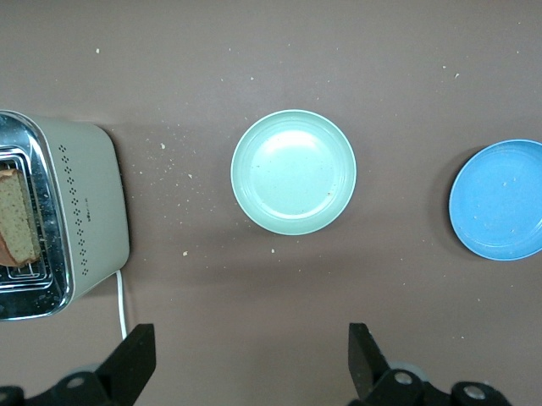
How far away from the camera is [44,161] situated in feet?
1.20

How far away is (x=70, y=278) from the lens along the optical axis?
392mm

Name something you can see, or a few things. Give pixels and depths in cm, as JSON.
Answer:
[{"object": "mint-green plate", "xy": [294, 172], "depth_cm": 53.7}, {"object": "toaster", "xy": [85, 211], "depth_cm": 42.2}]

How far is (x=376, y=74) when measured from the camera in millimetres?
517

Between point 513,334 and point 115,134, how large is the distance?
77.0 cm

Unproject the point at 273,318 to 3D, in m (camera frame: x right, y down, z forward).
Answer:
(-0.001, 0.198, 0.581)

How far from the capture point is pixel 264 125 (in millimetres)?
515

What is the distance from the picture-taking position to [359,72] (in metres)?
0.52

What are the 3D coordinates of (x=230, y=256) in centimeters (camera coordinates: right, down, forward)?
(-7.4, 8.6, 56.4)

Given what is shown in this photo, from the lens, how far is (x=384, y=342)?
58.6 centimetres

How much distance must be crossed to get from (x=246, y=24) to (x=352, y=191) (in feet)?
1.03

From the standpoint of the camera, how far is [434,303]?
573mm

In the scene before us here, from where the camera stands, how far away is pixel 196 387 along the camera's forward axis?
60.4 centimetres

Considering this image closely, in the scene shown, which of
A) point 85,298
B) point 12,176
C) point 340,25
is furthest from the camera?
point 85,298

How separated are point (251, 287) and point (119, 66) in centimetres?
42.1

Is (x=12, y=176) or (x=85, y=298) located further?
(x=85, y=298)

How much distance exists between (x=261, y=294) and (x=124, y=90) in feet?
1.34

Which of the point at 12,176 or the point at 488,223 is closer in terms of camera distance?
the point at 12,176
